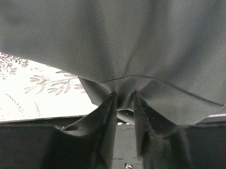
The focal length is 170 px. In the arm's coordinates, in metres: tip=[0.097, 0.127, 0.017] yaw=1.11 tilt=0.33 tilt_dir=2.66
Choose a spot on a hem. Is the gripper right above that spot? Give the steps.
Hem: at (124, 89)
Going straight down, the gripper lands at: (125, 96)
Gap right in the picture ≈ 0.000 m
Gap up in the picture ≈ 0.010 m
Picture right, in the arm's axes = (cos(yaw), sin(yaw)) = (cos(1.11), sin(1.11)) = (0.445, 0.896)
Picture up, in the arm's axes = (-sin(yaw), cos(yaw)) = (-0.896, 0.445)
Move = gap right × picture right + gap up × picture up = 0.000 × (0.445, 0.896) + 0.010 × (-0.896, 0.445) = (-0.009, 0.004) m
Target = tip + move = (0.097, 0.127) + (-0.009, 0.004) = (0.088, 0.131) m
Length of the move = √((-0.009)² + 0.004²) = 0.010 m
Lined up (within 0.02 m)? 0.010 < 0.02, so yes
